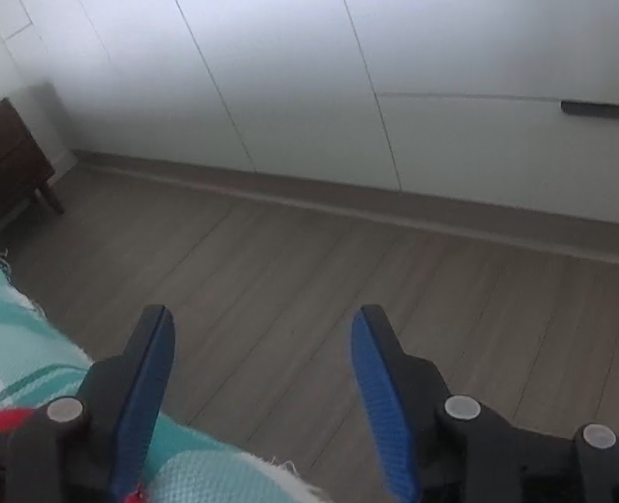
What depth does the camera see the surface at (115, 5) at? [cm] A rough figure will do. Just the number. 96
Need the closer of the surface at (503, 401) and the surface at (403, 98) to the camera. surface at (503, 401)
What's the depth to the surface at (69, 378)? [cm] A rough figure will do. Just the number. 22
